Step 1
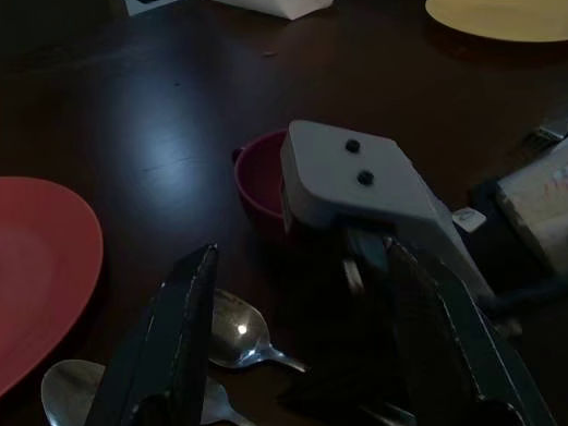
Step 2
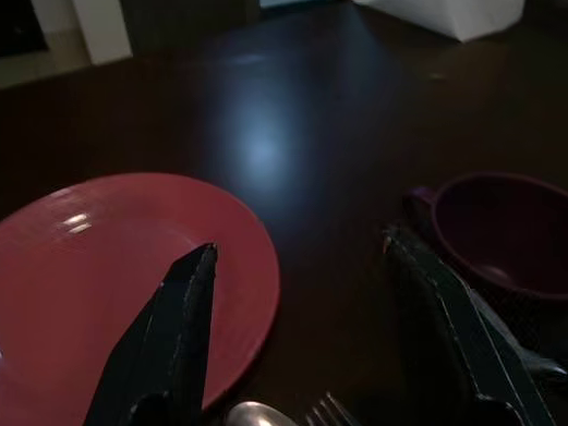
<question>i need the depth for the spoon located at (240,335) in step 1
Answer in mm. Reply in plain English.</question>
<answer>243mm, roughly.</answer>
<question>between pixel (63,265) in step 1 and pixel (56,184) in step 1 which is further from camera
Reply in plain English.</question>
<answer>I think pixel (56,184) in step 1.</answer>
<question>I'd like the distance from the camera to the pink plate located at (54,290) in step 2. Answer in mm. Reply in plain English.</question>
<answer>Somewhere near 279mm.</answer>
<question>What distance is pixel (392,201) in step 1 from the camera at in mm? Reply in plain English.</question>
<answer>Roughly 168mm.</answer>
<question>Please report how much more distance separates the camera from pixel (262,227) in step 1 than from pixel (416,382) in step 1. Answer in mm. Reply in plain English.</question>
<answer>About 181mm further away.</answer>
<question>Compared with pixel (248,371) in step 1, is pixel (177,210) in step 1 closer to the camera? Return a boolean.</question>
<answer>false</answer>
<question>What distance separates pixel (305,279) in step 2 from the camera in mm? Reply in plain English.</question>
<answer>Close to 294mm.</answer>
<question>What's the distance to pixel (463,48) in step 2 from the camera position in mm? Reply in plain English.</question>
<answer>I'd say 561mm.</answer>
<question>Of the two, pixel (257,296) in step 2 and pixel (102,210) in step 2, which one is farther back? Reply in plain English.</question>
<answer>Pixel (102,210) in step 2, by depth.</answer>
